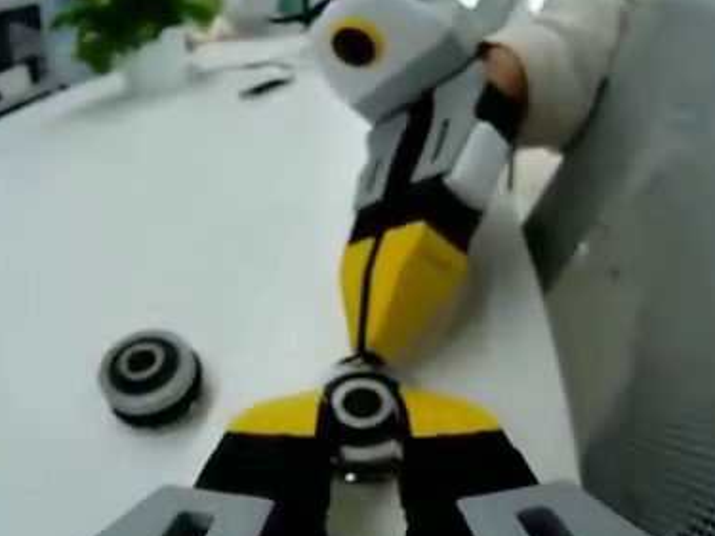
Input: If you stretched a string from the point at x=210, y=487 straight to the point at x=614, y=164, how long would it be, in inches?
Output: 9.5
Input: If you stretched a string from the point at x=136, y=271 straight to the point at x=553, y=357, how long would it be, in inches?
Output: 9.0
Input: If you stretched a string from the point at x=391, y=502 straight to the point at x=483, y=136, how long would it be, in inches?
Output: 5.4
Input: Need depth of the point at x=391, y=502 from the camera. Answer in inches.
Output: 4.6
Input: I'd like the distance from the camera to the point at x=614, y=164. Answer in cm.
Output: 19.7
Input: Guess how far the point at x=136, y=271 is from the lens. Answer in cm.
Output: 21.7
